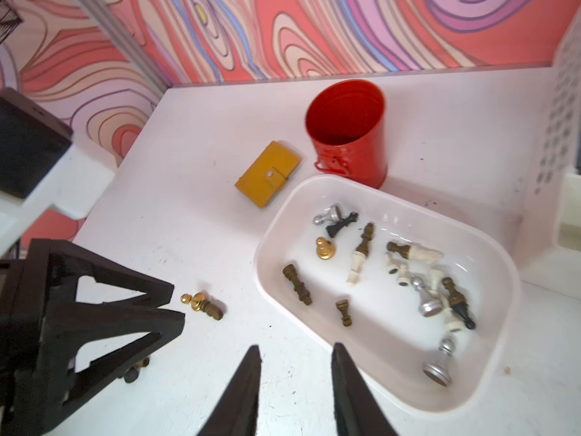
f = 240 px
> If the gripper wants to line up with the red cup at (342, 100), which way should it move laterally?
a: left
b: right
b
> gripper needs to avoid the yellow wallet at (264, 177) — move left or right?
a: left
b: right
b
